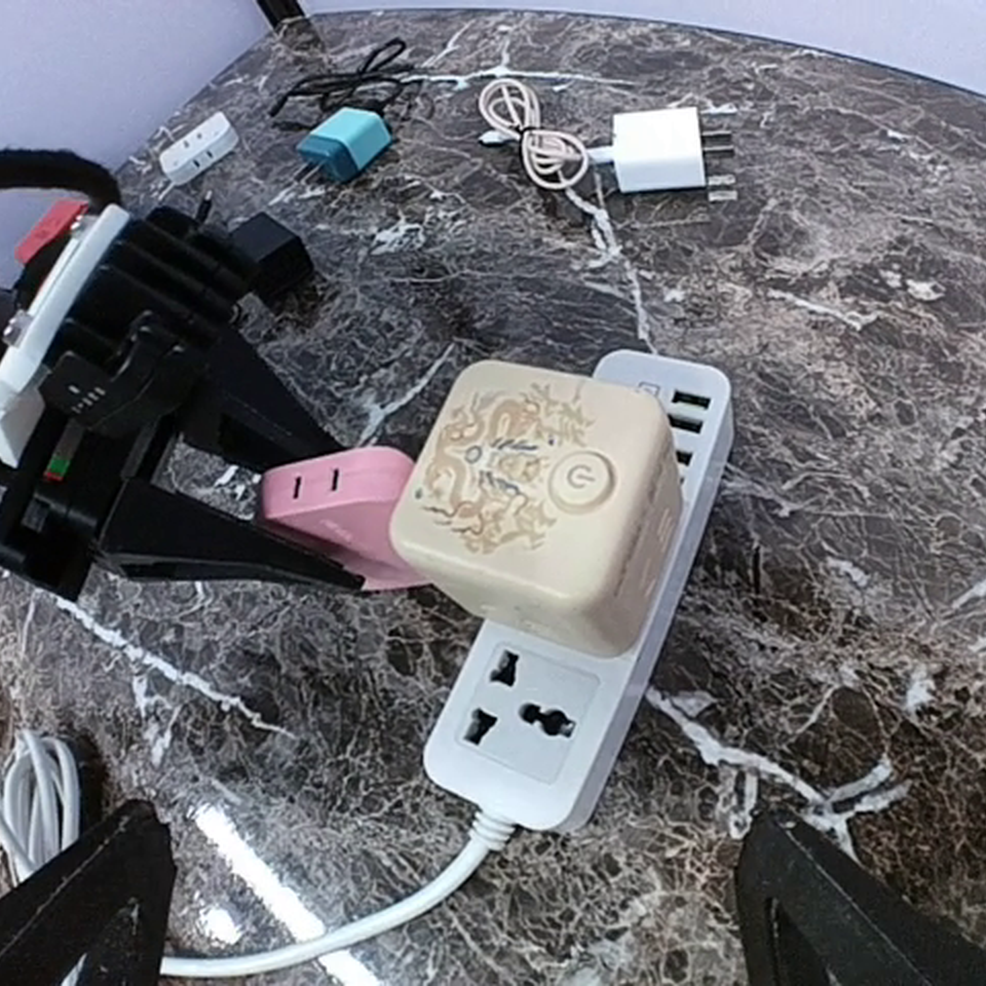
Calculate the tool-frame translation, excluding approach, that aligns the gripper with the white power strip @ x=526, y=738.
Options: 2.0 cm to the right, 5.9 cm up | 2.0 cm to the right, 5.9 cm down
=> 2.0 cm to the right, 5.9 cm down
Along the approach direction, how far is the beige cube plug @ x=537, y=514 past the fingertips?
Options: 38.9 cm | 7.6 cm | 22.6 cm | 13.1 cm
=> 7.6 cm
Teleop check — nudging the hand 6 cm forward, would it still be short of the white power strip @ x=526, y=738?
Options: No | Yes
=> Yes
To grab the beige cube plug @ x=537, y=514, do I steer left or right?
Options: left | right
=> right
